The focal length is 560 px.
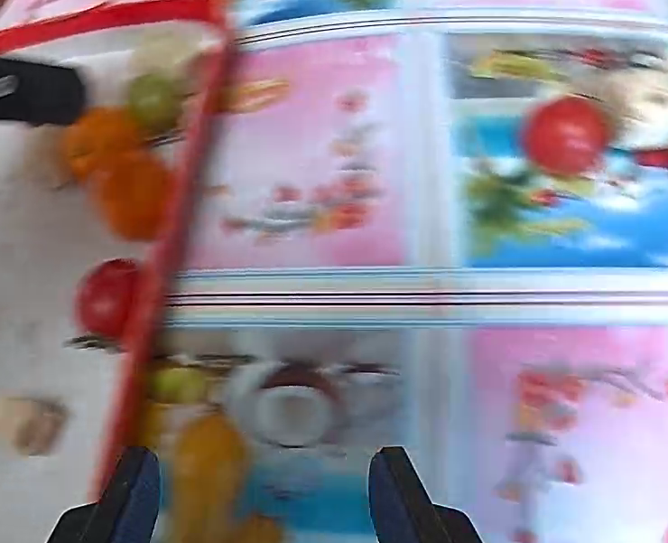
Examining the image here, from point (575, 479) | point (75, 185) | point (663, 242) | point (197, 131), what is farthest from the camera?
point (75, 185)

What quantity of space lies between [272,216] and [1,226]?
13.7 centimetres

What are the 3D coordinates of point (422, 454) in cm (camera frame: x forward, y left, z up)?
(17.1, -3.0, -5.8)

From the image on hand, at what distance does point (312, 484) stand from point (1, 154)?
236 millimetres

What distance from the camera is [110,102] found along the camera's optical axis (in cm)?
26.2

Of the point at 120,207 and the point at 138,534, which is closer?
the point at 138,534

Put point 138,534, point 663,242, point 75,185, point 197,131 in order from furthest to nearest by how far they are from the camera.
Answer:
point 75,185
point 197,131
point 663,242
point 138,534

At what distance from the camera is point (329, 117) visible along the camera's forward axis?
0.241 meters

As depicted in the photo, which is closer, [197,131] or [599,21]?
[197,131]

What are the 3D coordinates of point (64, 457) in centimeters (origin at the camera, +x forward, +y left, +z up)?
(18.3, 10.0, -7.0)

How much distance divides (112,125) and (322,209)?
3.77 inches

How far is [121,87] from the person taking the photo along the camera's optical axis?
0.266 meters

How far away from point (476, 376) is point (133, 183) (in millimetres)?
142

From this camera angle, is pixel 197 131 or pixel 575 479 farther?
pixel 197 131

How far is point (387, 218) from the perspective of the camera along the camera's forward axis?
0.701 ft

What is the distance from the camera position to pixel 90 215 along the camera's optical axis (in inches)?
9.06

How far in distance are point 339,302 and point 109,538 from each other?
5.21 inches

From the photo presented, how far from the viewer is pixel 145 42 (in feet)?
0.791

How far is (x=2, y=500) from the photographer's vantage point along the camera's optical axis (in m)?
0.177

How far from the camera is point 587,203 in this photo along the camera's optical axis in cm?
20.3

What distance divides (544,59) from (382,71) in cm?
7.9

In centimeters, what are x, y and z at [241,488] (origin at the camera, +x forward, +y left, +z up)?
(17.5, 3.0, -7.3)

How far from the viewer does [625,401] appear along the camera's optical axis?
0.550 feet
